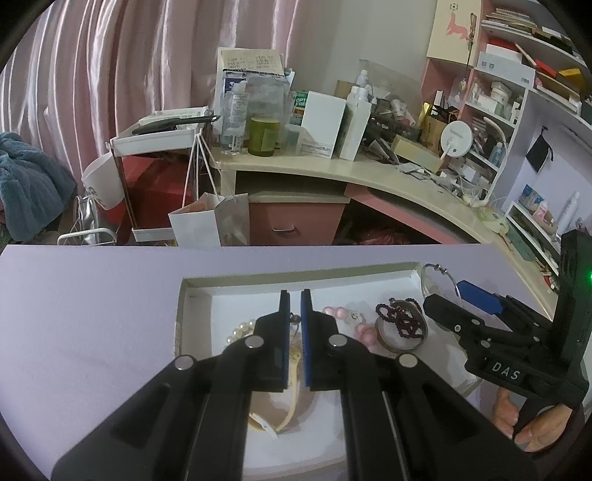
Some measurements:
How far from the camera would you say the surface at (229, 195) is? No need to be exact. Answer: Seen from the camera, the surface at (229, 195) lies at a depth of 53 centimeters.
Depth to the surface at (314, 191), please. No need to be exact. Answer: The camera sees the surface at (314, 191) at a depth of 66 centimeters.
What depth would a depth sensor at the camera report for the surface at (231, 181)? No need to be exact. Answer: The surface at (231, 181) has a depth from the camera of 52 centimeters.
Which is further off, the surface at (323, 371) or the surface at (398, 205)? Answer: When the surface at (323, 371) and the surface at (398, 205) are compared by camera distance, the farther is the surface at (398, 205).
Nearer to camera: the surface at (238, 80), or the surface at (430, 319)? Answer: Between the surface at (238, 80) and the surface at (430, 319), the one that comes first in depth is the surface at (430, 319).
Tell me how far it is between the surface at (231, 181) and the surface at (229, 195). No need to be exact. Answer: The 3D distance between the surface at (231, 181) and the surface at (229, 195) comes to 4 centimeters.
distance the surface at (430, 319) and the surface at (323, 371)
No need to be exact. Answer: The surface at (323, 371) lies at a distance from the surface at (430, 319) of about 25 centimeters.
